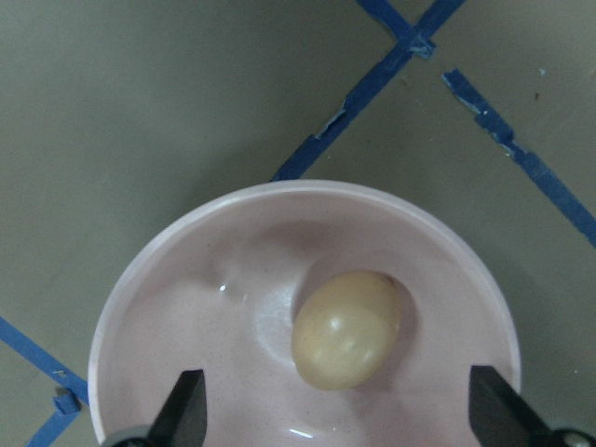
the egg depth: 18.1 cm.
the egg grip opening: 4.7 cm.
